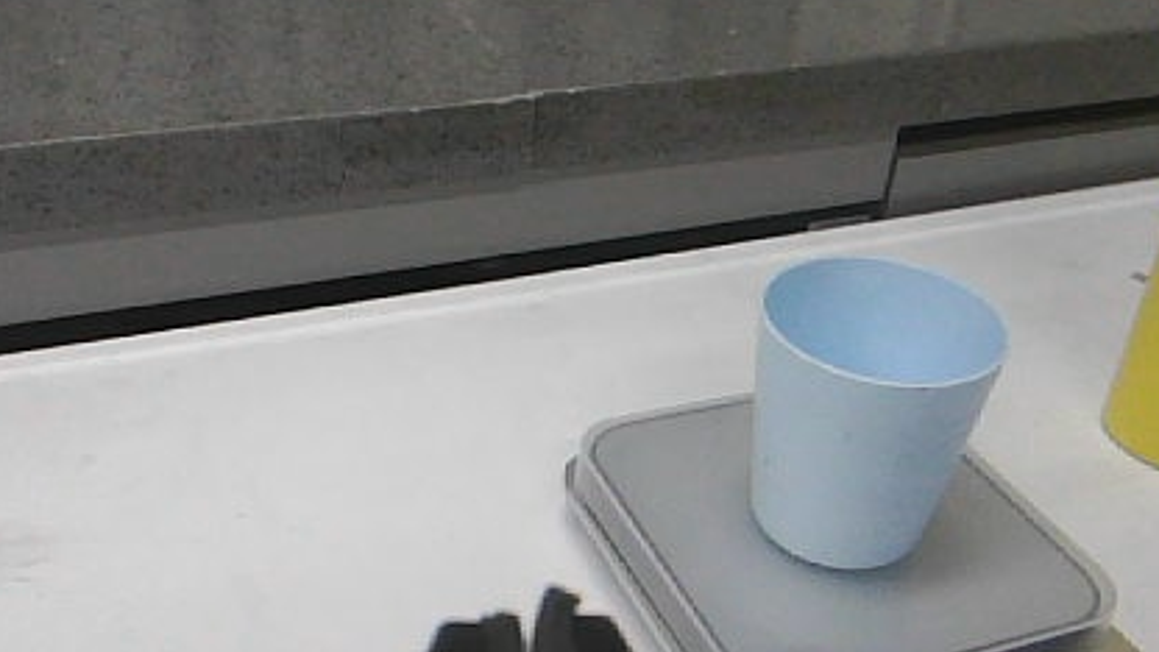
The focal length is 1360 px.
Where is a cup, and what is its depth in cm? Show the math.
Location: (876, 349)
Opposite edges: (824, 563), (899, 263)
Size in the image = sqrt((899 - 824)^2 + (563 - 263)^2) = 309 px
Real size: about 10.1 cm
Depth = focal length * real size / size in the image = 1360 * 10.1 / 309 = 44.5 cm
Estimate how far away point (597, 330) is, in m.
0.63
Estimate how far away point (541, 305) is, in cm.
64.6
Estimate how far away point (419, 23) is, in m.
0.68
